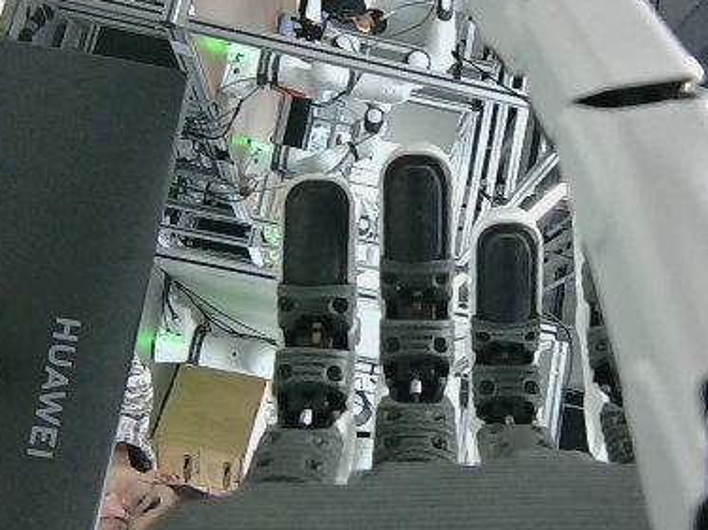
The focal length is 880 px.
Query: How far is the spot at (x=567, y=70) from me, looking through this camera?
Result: The camera is 104 mm from the spot at (x=567, y=70).
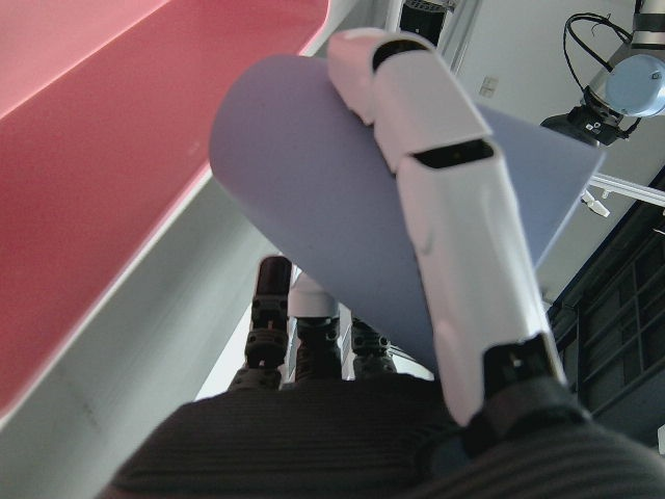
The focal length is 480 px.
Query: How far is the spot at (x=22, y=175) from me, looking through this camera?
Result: The camera is 229 mm from the spot at (x=22, y=175).
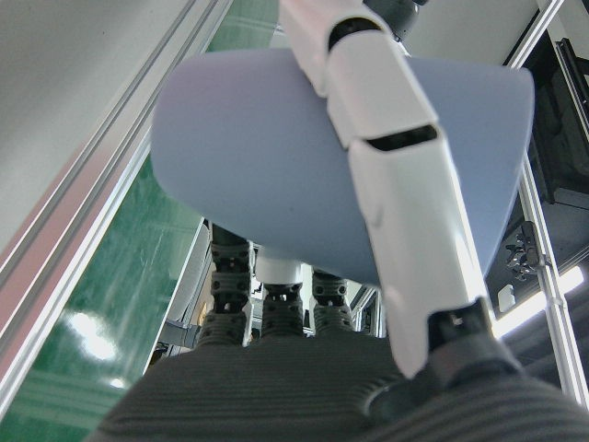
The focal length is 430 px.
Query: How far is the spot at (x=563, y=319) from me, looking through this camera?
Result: The camera is 842 mm from the spot at (x=563, y=319).
